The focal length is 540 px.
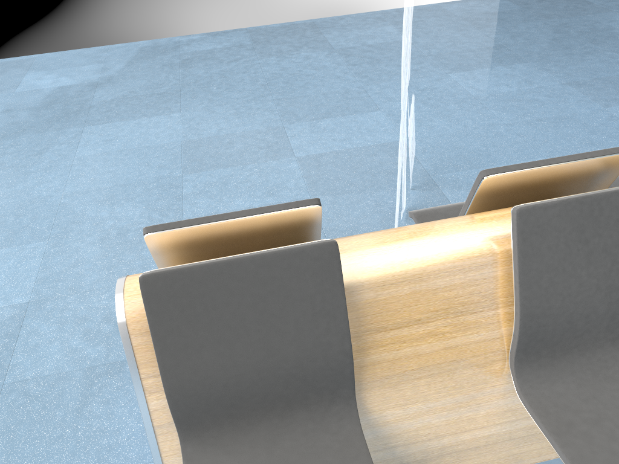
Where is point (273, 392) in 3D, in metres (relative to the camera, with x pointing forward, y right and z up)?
(1.42, -0.10, -0.42)

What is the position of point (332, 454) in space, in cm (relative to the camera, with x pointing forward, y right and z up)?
(143, 6, -59)

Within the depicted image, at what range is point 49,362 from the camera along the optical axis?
7.39 ft

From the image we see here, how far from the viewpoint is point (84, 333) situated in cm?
237

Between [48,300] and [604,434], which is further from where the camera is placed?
[48,300]

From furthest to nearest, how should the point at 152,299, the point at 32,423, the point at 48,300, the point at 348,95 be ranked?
the point at 348,95 → the point at 48,300 → the point at 32,423 → the point at 152,299

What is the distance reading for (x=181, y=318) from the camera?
4.31ft

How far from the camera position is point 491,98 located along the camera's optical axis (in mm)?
4036

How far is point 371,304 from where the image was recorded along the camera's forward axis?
1.46 metres

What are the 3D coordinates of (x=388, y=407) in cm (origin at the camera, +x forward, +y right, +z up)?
(156, 23, -51)

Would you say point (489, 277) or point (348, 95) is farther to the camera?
point (348, 95)

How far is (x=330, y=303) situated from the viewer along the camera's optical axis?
53.8 inches

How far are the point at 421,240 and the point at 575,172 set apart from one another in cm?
55

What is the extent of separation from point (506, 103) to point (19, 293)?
11.2 feet

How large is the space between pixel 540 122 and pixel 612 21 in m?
2.48

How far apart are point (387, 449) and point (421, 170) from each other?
2011 millimetres

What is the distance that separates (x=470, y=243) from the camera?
1.48 meters

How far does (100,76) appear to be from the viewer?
16.4 feet

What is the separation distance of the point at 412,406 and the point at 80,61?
16.8ft

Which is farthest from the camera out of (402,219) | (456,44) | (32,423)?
(456,44)

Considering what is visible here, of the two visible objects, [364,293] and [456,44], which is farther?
[456,44]

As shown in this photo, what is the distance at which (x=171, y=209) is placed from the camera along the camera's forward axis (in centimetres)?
311

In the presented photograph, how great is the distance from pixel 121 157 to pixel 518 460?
9.95 ft
